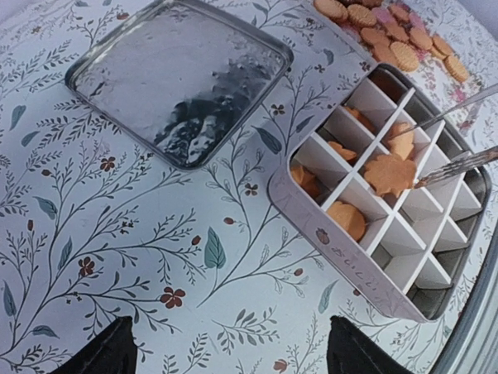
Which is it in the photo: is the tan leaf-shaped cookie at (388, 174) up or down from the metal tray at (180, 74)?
down

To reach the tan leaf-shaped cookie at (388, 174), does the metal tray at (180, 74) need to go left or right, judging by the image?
right

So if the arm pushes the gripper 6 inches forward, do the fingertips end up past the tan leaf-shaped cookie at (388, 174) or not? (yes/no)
yes

